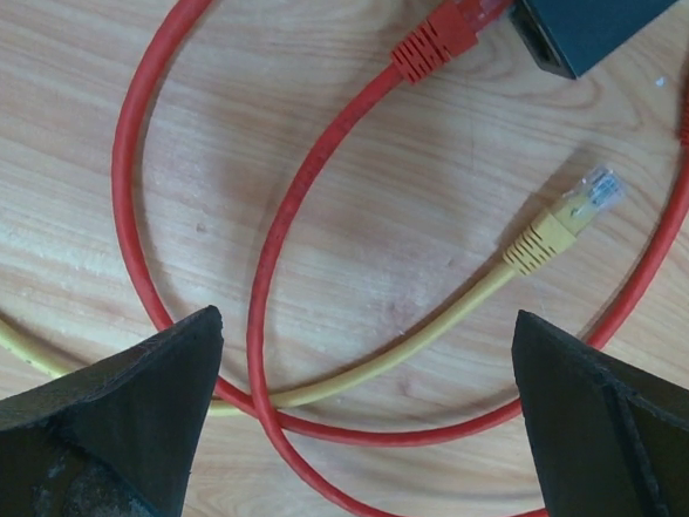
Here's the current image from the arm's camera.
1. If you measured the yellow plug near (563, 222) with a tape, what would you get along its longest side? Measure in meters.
0.044 m
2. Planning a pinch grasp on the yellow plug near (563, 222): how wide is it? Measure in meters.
0.012 m
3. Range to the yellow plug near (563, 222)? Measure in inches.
6.5 in
